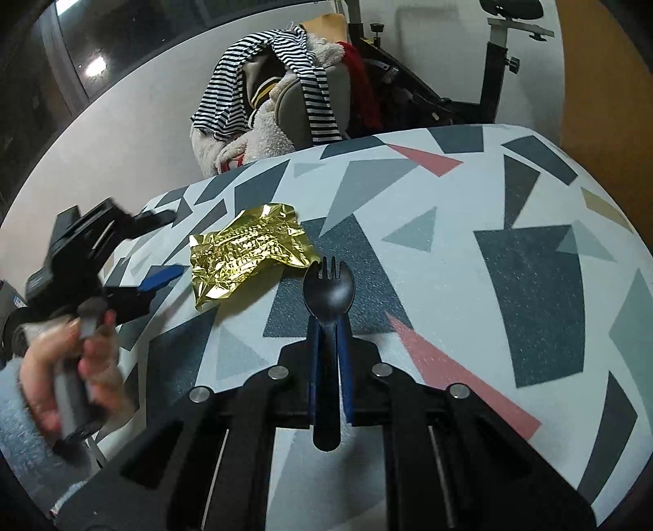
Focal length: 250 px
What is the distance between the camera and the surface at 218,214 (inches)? 14.6 in
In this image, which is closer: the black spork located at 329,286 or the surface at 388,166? the black spork located at 329,286
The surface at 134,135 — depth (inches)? 28.2 in
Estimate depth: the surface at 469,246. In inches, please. 7.5 in
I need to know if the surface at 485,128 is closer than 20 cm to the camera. no
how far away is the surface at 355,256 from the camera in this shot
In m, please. 0.223 m
